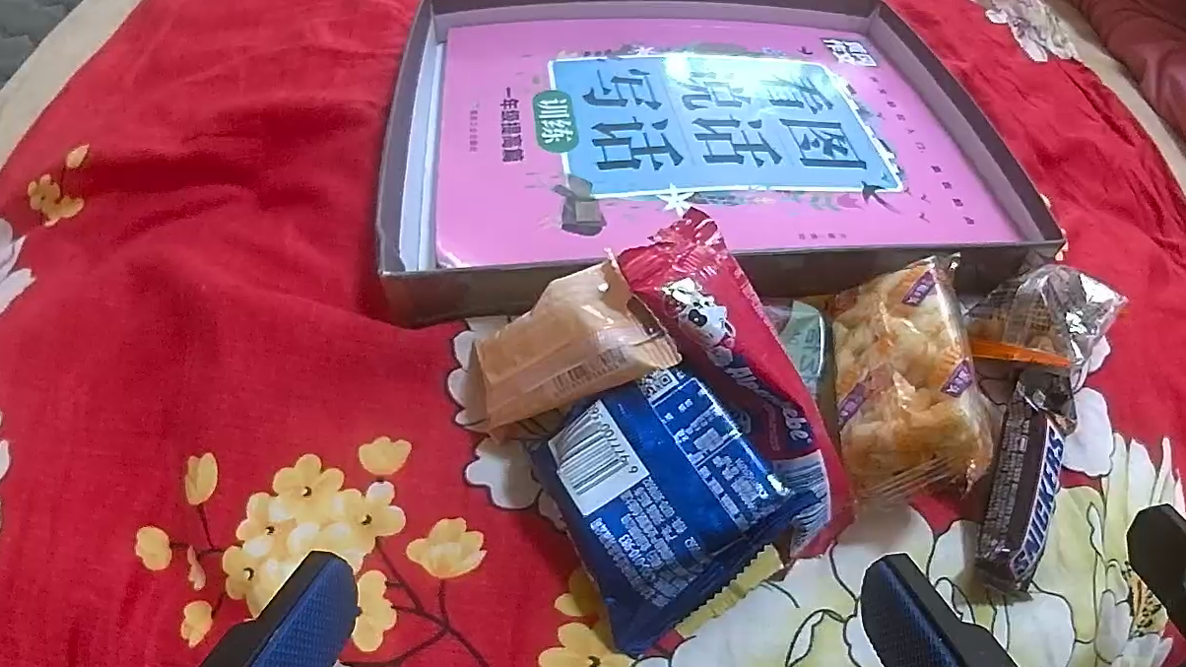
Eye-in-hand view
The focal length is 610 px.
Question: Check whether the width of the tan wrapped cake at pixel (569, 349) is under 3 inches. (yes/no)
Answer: yes

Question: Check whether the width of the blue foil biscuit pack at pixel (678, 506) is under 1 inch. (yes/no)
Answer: no

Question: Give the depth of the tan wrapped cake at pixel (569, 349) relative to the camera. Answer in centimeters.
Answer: Roughly 16.7 centimeters.

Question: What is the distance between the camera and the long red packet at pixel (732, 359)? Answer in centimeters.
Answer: I'd estimate 16.6 centimeters.

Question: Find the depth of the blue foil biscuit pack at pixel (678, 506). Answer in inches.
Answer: Looks like 6.4 inches.

